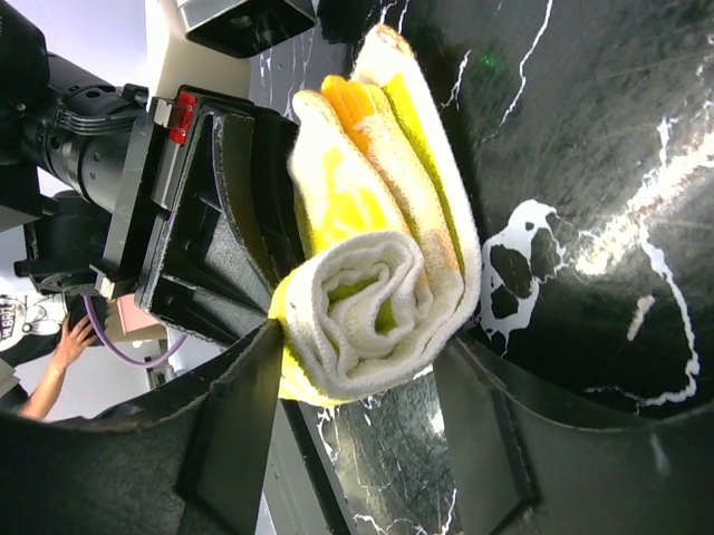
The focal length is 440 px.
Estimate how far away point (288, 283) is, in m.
0.14
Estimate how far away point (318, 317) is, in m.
0.12
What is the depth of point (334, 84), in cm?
14.9
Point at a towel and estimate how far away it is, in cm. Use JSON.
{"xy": [385, 289], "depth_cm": 13.0}
